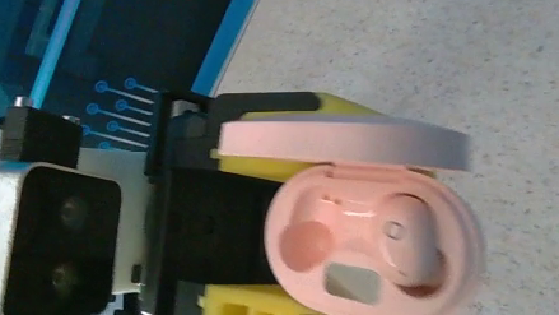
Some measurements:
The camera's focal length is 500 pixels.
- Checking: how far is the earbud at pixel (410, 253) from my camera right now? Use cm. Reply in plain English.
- The z-distance from the camera to the earbud at pixel (410, 253) is 11.4 centimetres.
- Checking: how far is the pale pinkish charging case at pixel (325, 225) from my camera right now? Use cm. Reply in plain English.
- The z-distance from the camera to the pale pinkish charging case at pixel (325, 225) is 13.5 centimetres.
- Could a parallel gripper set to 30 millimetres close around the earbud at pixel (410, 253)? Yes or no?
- yes
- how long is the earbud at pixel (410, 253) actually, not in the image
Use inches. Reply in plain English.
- Lengthwise, the earbud at pixel (410, 253) comes in at around 0.8 inches.
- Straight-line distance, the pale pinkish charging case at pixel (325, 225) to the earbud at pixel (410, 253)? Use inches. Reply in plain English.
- The 3D distance between the pale pinkish charging case at pixel (325, 225) and the earbud at pixel (410, 253) comes to 1.1 inches.
